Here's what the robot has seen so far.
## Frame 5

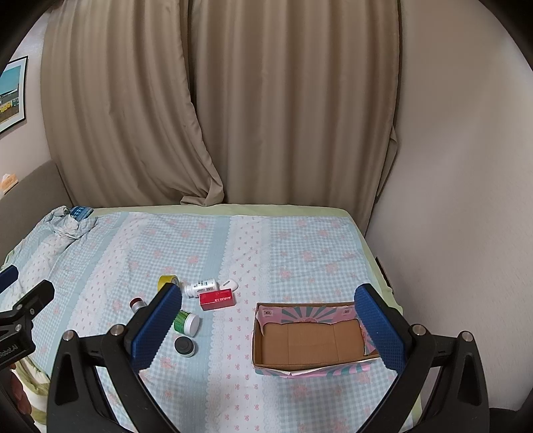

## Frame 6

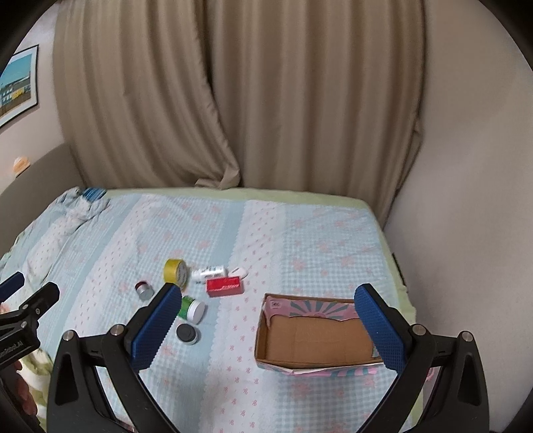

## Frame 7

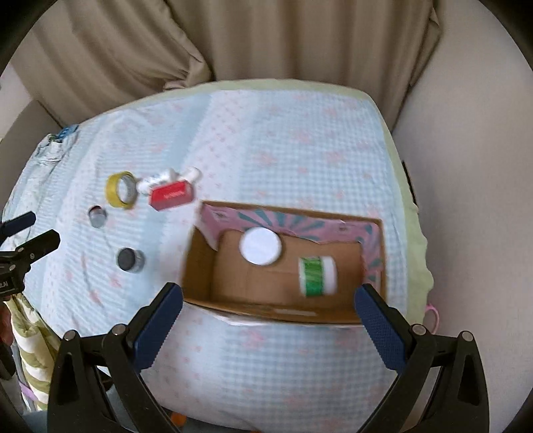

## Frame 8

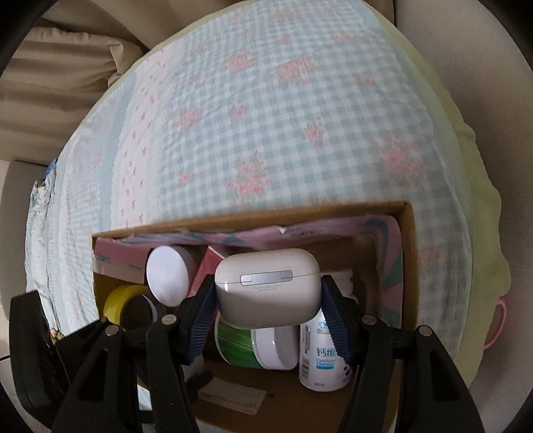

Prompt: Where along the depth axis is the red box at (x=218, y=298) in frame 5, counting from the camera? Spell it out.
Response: fifty-six centimetres

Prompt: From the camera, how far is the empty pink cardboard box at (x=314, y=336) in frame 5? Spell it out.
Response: forty-nine centimetres

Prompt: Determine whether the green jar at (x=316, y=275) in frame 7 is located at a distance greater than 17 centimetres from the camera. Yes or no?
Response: yes

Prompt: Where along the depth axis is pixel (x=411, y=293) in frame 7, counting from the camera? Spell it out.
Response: thirty-four centimetres

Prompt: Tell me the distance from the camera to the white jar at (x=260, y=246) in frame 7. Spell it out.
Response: thirty-five centimetres

